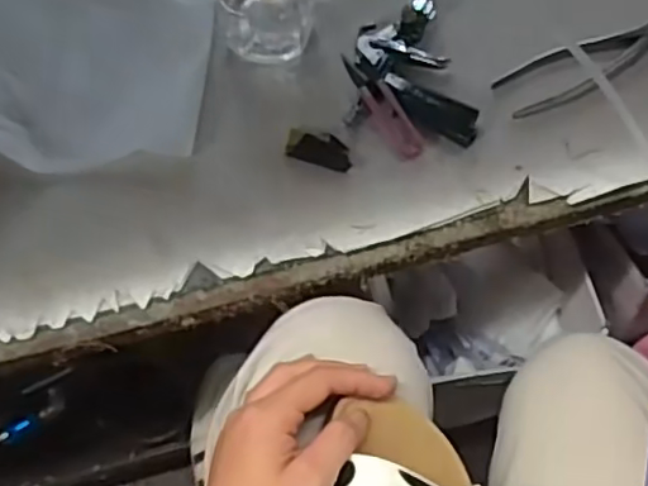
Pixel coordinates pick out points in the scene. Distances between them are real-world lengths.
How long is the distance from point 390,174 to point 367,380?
0.189 m

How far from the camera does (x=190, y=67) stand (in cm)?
61.9

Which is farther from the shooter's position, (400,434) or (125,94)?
(125,94)

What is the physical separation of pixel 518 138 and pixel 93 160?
32.0 cm

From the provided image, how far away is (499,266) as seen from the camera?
834 millimetres

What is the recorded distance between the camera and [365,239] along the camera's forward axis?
54.6 centimetres

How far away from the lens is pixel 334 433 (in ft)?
1.324

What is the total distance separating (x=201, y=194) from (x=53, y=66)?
0.537ft

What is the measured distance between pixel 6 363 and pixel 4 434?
0.306 metres

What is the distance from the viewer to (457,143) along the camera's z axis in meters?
0.575

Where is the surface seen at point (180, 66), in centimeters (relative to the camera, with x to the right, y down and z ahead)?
(-11.1, -13.9, 61.8)

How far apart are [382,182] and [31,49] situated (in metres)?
0.298

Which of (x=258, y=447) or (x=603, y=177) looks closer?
(x=258, y=447)

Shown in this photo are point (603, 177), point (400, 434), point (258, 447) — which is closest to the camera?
point (258, 447)

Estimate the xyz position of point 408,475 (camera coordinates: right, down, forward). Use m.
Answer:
(0.044, 0.120, 0.395)

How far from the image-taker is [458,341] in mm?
842

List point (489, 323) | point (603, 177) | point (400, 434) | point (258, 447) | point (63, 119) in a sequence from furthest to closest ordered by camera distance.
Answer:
1. point (489, 323)
2. point (63, 119)
3. point (603, 177)
4. point (400, 434)
5. point (258, 447)

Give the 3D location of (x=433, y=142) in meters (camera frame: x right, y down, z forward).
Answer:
(0.084, -0.077, 0.577)

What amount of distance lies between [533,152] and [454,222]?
84 mm

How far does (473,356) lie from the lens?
821 mm

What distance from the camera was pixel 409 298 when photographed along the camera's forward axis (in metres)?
0.805

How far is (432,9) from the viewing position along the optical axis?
618 mm
